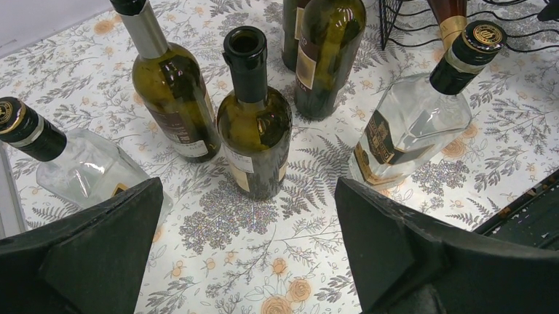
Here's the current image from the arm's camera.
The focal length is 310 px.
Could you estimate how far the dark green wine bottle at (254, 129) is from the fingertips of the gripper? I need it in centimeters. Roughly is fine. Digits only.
14
